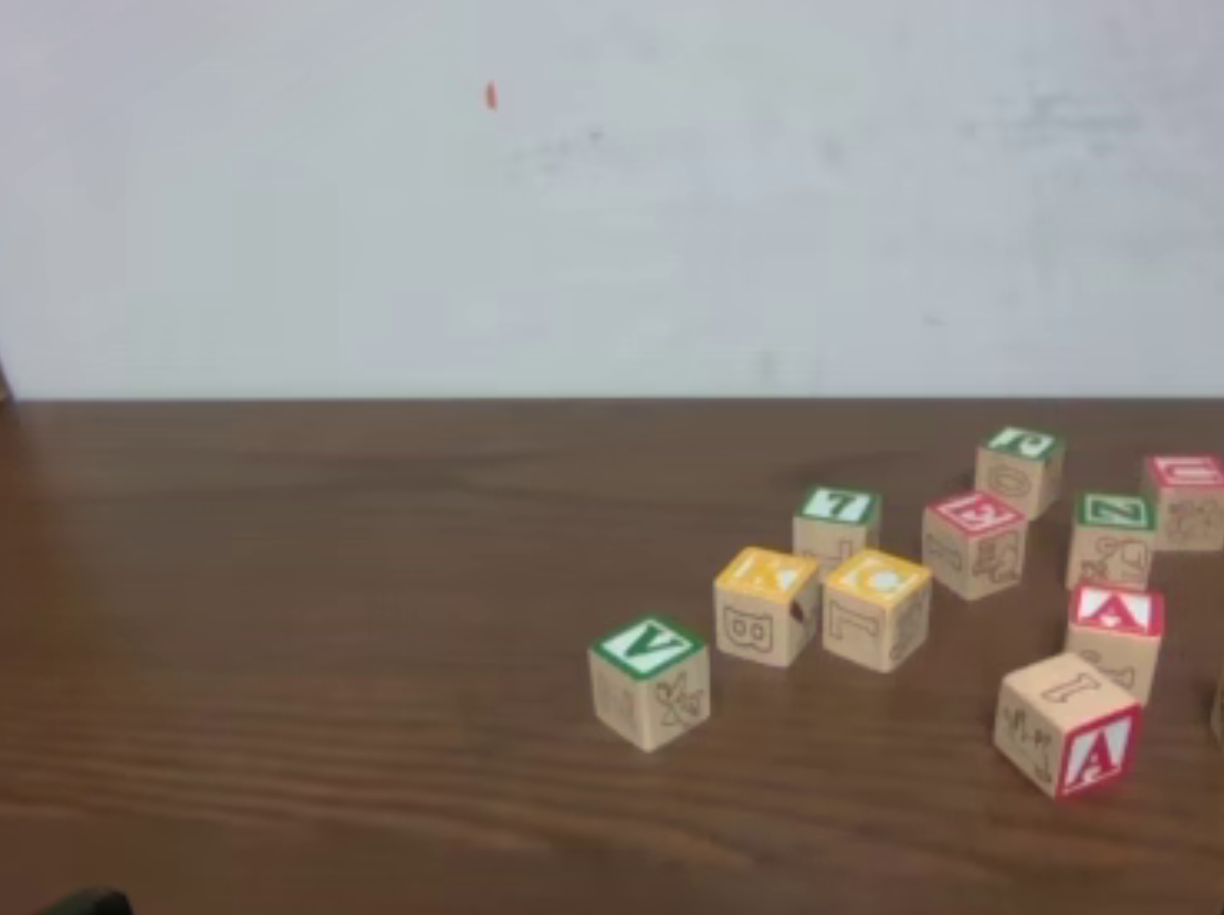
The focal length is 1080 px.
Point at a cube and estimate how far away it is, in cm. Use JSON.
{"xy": [1066, 714], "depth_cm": 32.2}
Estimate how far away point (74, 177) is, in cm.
61.4
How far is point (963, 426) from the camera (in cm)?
57.0
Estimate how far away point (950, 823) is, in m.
0.329
